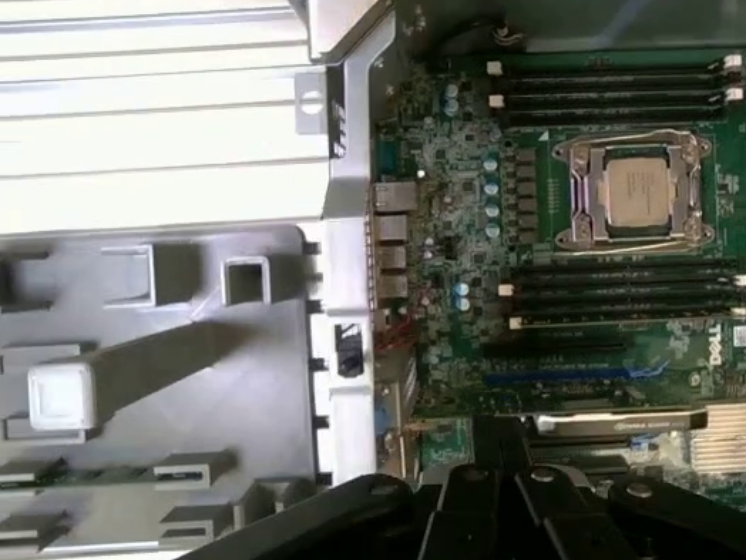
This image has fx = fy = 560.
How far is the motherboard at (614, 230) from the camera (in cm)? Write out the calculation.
True size: about 26.2 cm
Edges: (613, 52), (616, 461)
Size in the image = sqrt((616 - 613)^2 + (461 - 52)^2) = 409 px
Depth = focal length * true size / size in the image = 560 * 26.2 / 409 = 35.9 cm
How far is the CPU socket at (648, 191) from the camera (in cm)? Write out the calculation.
True size: about 8.3 cm
Edges: (570, 195), (701, 189)
Size in the image = sqrt((701 - 570)^2 + (195 - 189)^2) = 131 px
Depth = focal length * true size / size in the image = 560 * 8.3 / 131 = 35.5 cm
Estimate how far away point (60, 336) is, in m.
0.370
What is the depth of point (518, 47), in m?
0.350
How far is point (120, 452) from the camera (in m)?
0.373
